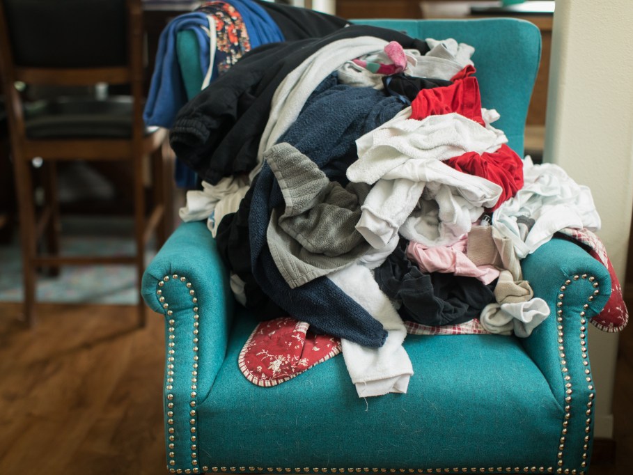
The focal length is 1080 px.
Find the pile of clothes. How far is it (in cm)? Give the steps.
Position in the image: (370, 203)
Edges: (177, 114), (627, 317)
Apparent span = √((627 − 177)² + (317 − 114)²) = 494 px
Actual span ≈ 80.5 cm
Depth = focal length × actual span / apparent span = 1080 × 80.5 / 494 = 176.0 cm
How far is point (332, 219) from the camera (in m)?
1.74
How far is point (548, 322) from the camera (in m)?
1.68
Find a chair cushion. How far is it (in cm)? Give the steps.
Position in the image: (388, 426)
Edges: (199, 421), (558, 407)
Apparent span = √((558 − 199)² + (421 − 407)²) = 359 px
Actual span ≈ 54.5 cm
Depth = focal length × actual span / apparent span = 1080 × 54.5 / 359 = 164.0 cm
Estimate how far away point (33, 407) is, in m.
2.20
